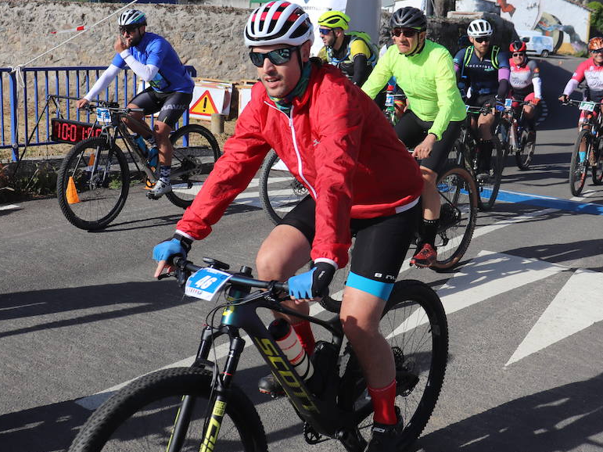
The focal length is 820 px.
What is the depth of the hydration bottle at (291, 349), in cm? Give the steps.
Edge pixels: (276, 319), (309, 379)
Physical span ≈ 26.4 cm
Apparent span = √((309 - 276)² + (379 - 319)²) = 68 px
Distance = focal length · physical span / apparent span = 820 · 26.4 / 68 = 318.4 cm
